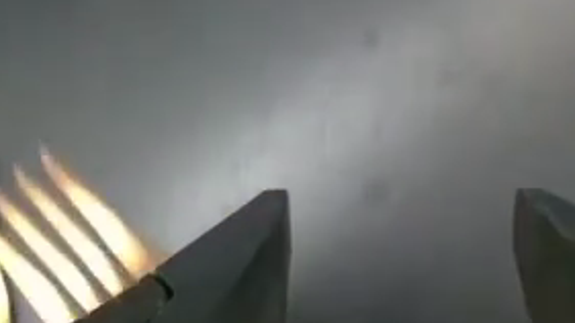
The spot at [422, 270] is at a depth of 16.9 cm.
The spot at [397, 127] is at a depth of 17.8 cm.
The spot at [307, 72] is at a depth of 18.2 cm.
